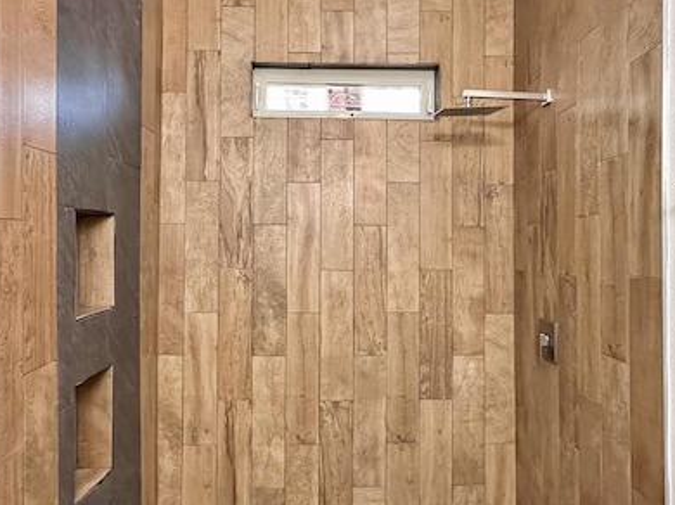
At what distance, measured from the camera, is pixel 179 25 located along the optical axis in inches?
89.1

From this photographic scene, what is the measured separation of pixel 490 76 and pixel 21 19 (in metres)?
1.69

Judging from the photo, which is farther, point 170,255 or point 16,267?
point 170,255

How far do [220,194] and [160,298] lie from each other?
494mm

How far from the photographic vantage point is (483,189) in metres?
2.22

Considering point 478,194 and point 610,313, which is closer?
point 610,313

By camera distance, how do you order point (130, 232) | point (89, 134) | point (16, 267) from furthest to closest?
1. point (130, 232)
2. point (89, 134)
3. point (16, 267)

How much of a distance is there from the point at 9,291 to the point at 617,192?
5.00 ft

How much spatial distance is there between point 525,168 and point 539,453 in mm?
1109

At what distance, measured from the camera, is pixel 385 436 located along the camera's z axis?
84.9 inches

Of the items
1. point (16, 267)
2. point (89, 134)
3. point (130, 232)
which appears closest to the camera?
point (16, 267)

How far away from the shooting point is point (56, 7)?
1.43 metres

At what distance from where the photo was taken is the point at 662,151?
3.92 ft

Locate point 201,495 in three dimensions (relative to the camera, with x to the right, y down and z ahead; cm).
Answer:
(-56, 101, 215)

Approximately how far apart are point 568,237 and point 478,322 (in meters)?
0.63

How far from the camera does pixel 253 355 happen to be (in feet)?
7.18

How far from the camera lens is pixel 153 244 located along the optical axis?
2145 millimetres

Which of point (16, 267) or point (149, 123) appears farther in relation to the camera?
point (149, 123)

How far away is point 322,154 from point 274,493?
1.43 m

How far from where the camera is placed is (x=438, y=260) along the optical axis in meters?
2.21

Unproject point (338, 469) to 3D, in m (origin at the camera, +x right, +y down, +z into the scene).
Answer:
(0.01, 0.92, 2.15)

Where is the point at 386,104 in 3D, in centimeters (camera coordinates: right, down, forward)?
(22, -62, 227)

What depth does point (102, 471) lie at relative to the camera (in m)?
1.70
